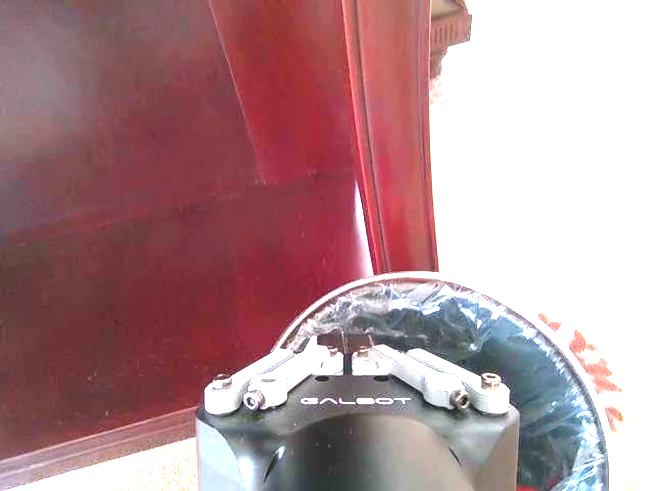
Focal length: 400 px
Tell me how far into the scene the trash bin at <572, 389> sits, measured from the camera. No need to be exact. 27 centimeters
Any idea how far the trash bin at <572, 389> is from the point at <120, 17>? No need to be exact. 69 centimeters
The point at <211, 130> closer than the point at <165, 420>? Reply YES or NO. NO
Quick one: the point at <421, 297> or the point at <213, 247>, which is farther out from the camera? the point at <213, 247>
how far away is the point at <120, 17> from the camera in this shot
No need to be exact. 57 centimeters
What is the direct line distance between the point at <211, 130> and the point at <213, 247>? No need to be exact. 20 centimeters
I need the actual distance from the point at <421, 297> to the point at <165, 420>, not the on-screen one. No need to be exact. 36 centimeters
